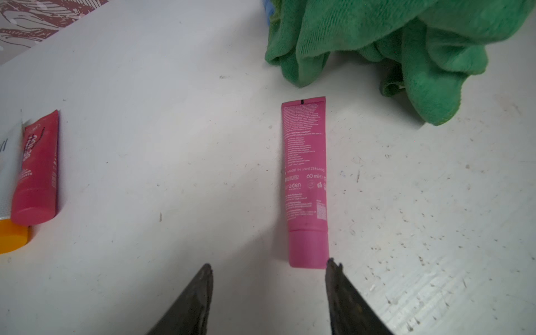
Operator: From the tips of the fingers, how far forward along the approach axis is the pink tube at <304, 113> in millimetres? Leave out the unit.
Robot: 126
Operator: From the tips of the fingers, how far forward along the approach axis is the green cloth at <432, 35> in millimetres? Leave out the unit.
Robot: 78
Operator: Determine the left-right offset of the pink tube at <304, 113> from the fingertips. (in millimetres) Leave out the unit. Positive means right.
Robot: +37
